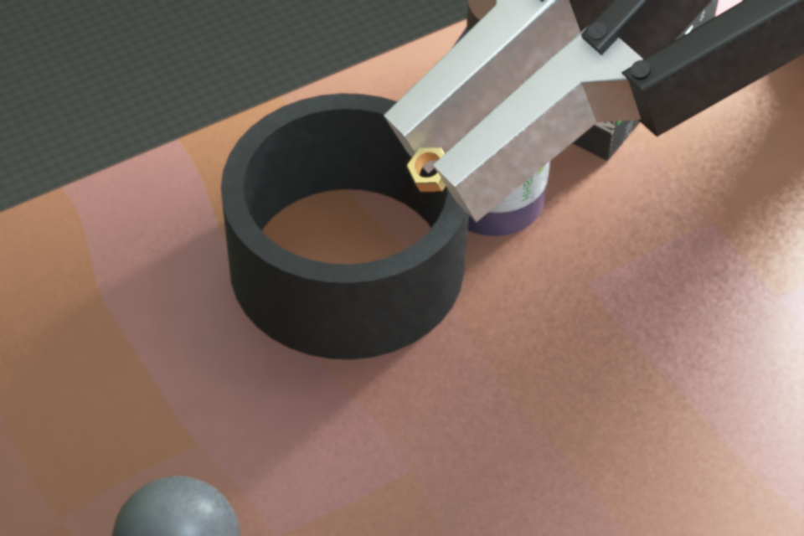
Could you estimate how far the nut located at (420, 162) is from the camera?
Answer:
40.7 cm
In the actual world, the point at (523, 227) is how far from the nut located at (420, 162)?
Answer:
25.7 cm
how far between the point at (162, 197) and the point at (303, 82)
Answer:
104.4 cm
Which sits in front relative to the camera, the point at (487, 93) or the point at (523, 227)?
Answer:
the point at (487, 93)
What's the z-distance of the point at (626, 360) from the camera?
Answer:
62.3 cm
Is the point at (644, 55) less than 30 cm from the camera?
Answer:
no
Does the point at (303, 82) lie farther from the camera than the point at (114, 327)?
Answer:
yes
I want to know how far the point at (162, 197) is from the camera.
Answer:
66.9 cm
